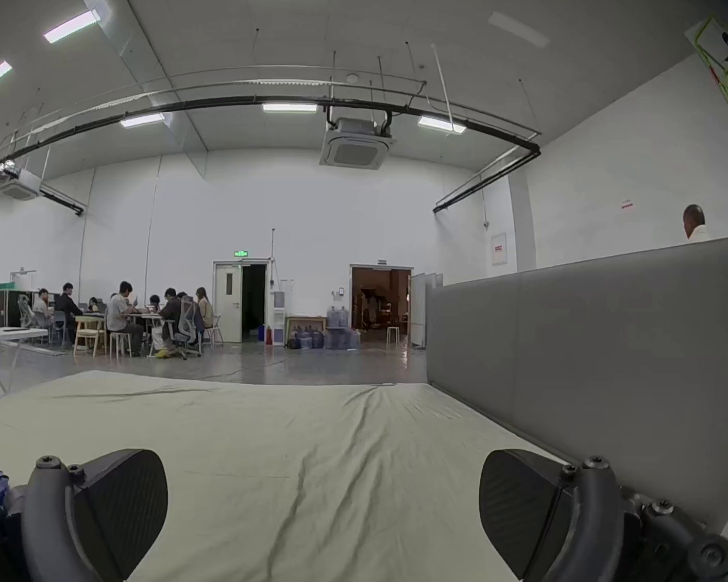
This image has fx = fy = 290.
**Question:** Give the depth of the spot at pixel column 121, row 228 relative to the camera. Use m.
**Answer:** 6.05 m

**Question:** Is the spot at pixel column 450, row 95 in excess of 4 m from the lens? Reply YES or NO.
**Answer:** YES

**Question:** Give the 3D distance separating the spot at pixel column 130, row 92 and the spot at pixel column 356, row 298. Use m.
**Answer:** 7.56 m

